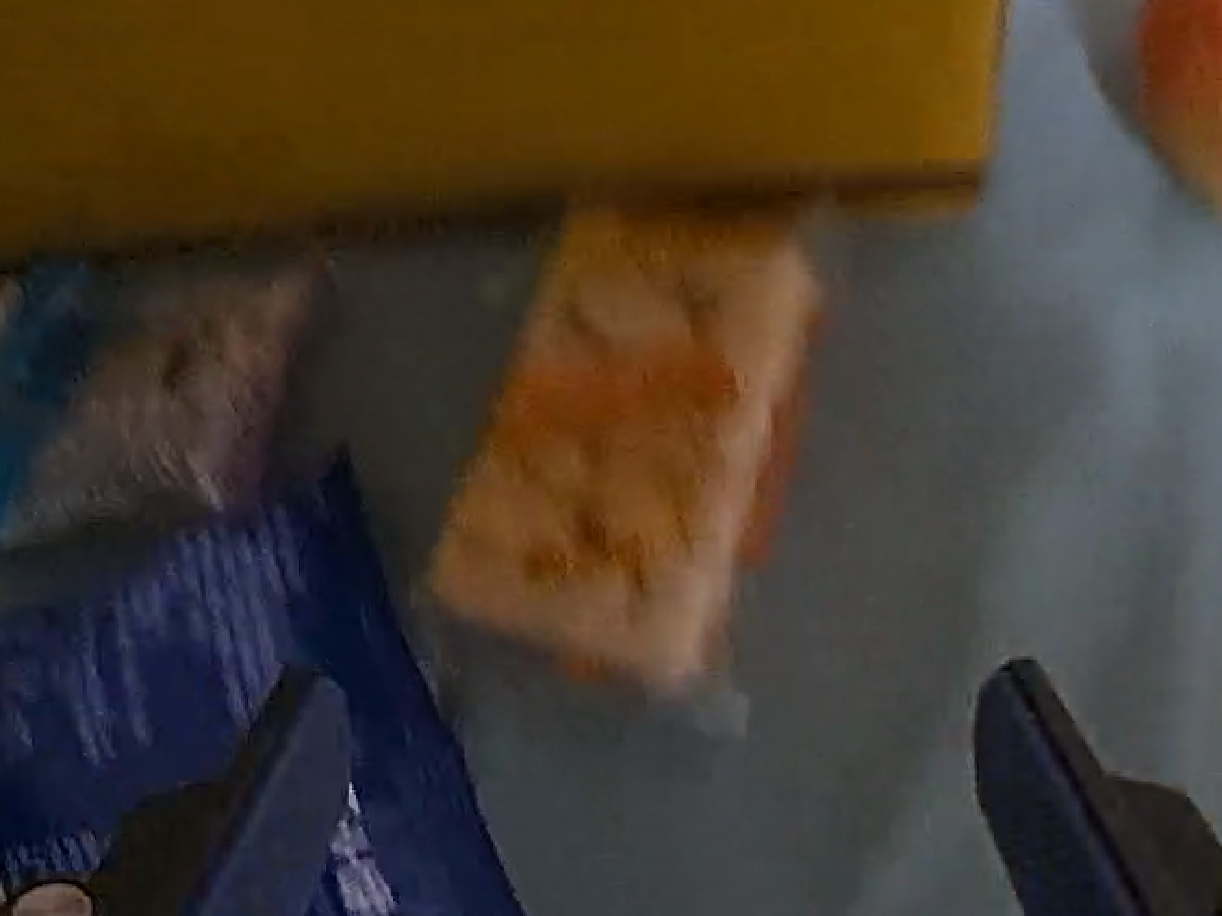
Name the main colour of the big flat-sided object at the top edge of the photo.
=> Dark yellow
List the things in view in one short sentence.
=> There is a yellow box-like object, a blurry orange and cream item, a dark blue packet with white markings, a pinkish and blue item, a partly visible reddish-orange object and two dark gripper fingers.
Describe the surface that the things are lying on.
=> A plain greyish surface
Give the true size of the orange-and-white pack at (616, 458) along its longest axis. [centimetres]
=> Approx. 8.0 centimeters.
Let me know the depth of the blue pack at (210, 699). [centimetres]
=> Approx. 17.3 centimeters.
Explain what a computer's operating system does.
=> It manages the computer's hardware and lets other programs run on it.
